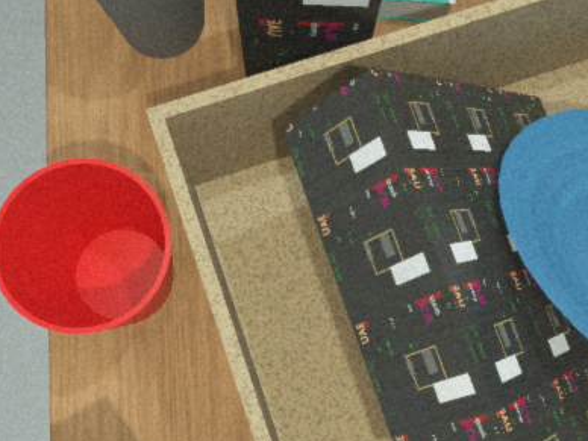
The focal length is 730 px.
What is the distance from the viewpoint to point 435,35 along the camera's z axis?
0.377 metres

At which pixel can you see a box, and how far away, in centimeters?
(455, 300), 29.6 centimeters

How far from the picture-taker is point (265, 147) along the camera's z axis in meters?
0.452

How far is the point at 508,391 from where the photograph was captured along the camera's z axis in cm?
29.7

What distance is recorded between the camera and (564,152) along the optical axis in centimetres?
40.0

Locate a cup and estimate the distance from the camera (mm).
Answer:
[82, 247], 461 mm
